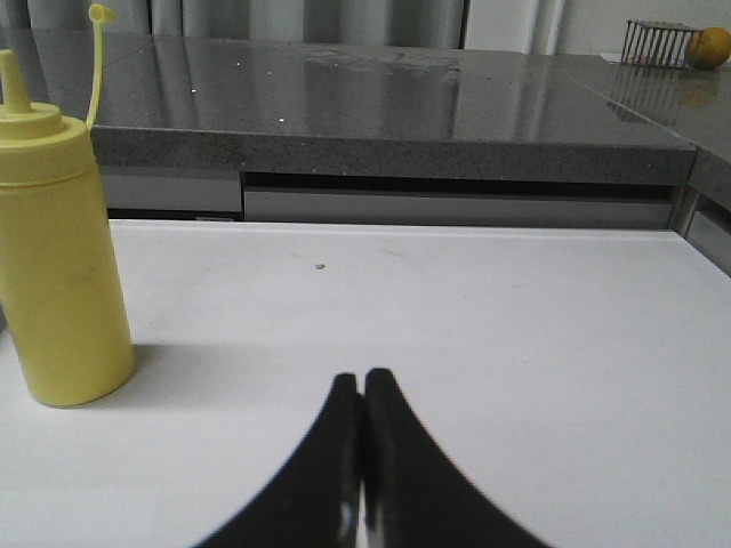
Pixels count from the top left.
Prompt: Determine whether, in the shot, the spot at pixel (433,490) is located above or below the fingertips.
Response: In the shot, the spot at pixel (433,490) is below the fingertips.

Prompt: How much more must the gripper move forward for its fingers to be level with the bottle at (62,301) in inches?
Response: The bottle at (62,301): 7.2 in.

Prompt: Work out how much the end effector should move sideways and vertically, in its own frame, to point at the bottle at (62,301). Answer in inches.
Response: The gripper should go 6.6 in left and 2.3 in down.

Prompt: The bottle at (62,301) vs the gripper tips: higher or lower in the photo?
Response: The bottle at (62,301) is higher in the photo.

